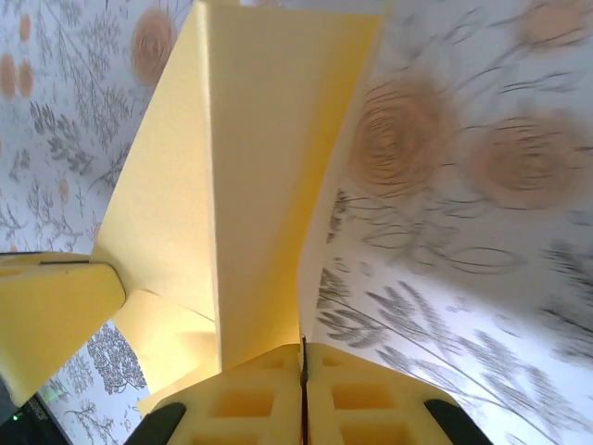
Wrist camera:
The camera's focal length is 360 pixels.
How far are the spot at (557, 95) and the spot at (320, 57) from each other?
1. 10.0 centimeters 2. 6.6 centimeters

2.

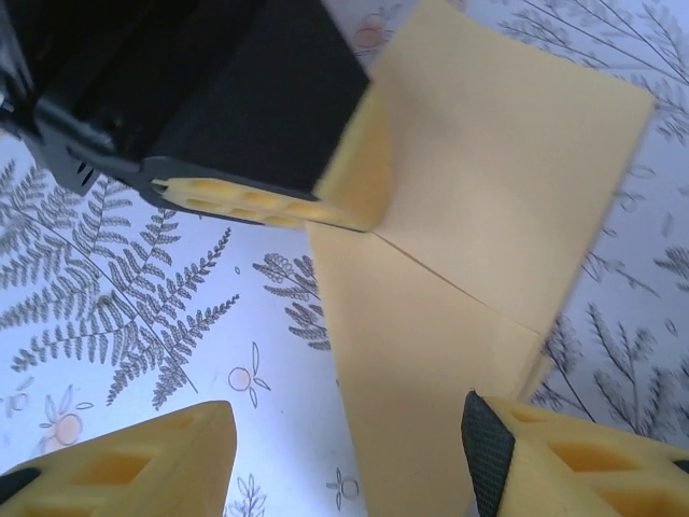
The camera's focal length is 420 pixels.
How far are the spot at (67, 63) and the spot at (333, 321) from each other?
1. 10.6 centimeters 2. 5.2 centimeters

1.

